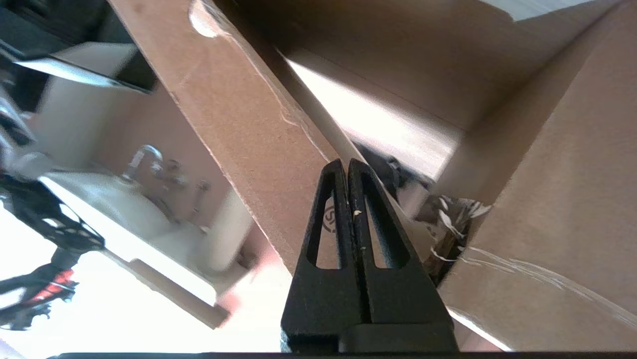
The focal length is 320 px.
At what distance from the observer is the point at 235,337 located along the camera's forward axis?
150.5 cm

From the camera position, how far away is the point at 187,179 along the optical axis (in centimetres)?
160.3

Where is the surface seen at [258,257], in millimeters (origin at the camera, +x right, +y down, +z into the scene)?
(-290, 362, 1528)

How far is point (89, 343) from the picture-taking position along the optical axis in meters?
1.557

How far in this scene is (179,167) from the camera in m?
1.611

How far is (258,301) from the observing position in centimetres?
150.9

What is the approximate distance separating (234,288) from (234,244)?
1.035 feet

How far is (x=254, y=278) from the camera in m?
1.521

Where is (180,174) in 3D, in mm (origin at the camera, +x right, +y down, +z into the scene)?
(-696, -33, 1608)

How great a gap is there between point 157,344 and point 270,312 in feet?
1.908

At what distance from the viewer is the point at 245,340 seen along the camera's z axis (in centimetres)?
149.8

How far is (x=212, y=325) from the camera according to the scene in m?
1.447
